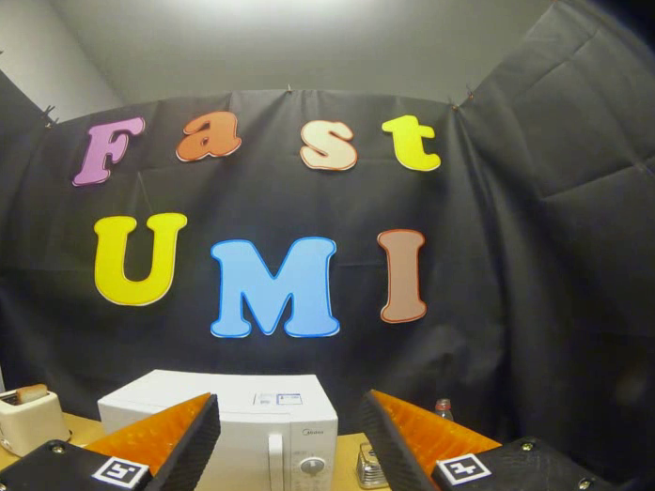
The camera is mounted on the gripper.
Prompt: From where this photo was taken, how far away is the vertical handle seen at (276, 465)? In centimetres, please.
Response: Depth: 34.1cm.

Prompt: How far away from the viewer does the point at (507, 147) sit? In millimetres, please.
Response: Depth: 806mm.

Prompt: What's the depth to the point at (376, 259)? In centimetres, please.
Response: It's about 84.5cm away.

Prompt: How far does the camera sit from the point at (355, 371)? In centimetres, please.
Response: Depth: 75.1cm.

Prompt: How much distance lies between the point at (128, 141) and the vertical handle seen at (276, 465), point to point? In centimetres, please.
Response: Best guess: 117.3cm.

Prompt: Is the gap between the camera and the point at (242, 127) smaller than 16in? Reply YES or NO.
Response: NO

